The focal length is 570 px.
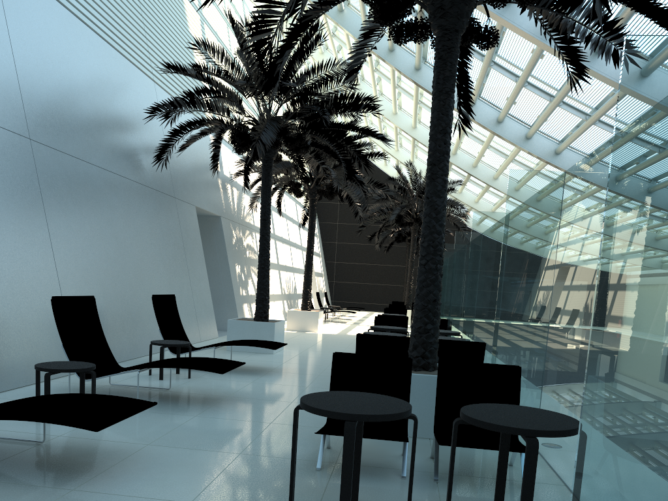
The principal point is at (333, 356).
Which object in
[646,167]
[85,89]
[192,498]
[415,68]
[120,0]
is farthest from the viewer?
[415,68]

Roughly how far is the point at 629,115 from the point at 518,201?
284 centimetres

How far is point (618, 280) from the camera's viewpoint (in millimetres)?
2645

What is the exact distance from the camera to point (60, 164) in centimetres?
845

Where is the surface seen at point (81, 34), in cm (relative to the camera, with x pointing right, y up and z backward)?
(-428, 545, -965)

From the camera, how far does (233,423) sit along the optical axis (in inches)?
230

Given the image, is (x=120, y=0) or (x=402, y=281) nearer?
(x=120, y=0)

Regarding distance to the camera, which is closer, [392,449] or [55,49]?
[392,449]

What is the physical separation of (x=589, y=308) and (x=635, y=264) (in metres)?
1.75

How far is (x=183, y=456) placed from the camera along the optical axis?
4.66m

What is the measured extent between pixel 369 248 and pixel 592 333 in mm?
34041

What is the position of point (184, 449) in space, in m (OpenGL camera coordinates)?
(-1.28, -0.79, -4.87)

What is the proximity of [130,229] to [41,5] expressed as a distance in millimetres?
3544

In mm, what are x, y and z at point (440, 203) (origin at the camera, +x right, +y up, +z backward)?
(1111, 1589, -5925)

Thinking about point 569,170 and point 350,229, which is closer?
point 569,170

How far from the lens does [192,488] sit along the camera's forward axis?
3976 mm

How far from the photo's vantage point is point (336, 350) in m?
13.0

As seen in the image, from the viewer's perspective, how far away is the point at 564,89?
12631 millimetres

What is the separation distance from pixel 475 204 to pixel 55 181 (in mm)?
23759

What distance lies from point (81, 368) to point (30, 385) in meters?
2.03

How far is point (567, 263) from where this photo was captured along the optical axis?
498 cm

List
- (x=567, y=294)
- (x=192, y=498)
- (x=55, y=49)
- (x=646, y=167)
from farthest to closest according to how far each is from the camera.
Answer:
(x=55, y=49)
(x=567, y=294)
(x=192, y=498)
(x=646, y=167)

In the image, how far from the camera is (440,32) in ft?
18.9
